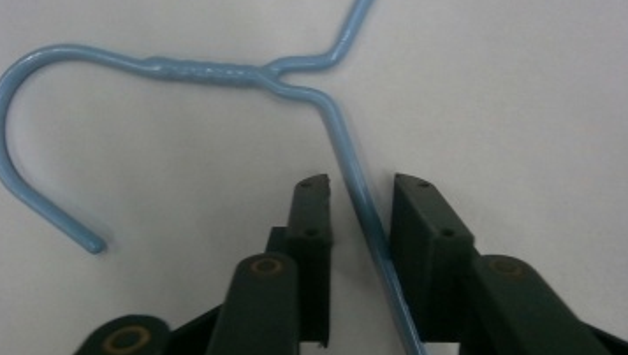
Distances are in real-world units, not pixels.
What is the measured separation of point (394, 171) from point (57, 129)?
87 mm

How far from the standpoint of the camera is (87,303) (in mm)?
100

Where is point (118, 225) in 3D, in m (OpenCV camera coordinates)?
(-0.050, 0.012, 0.099)

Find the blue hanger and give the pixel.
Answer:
(368, 211)

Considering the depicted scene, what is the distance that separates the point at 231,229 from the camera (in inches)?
3.80

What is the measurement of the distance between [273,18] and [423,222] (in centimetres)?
7.3

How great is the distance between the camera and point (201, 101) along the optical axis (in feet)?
0.363

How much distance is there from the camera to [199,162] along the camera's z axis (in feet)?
0.363

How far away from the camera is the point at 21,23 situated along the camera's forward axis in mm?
116

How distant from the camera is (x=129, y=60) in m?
0.110

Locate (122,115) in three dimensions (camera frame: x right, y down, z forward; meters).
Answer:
(-0.048, -0.016, 0.098)

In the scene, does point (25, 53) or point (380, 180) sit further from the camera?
point (25, 53)

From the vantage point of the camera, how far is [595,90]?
0.103 meters

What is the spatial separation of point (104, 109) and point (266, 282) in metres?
0.067

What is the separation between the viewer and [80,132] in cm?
10.0

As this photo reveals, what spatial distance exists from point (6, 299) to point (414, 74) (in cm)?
12.5
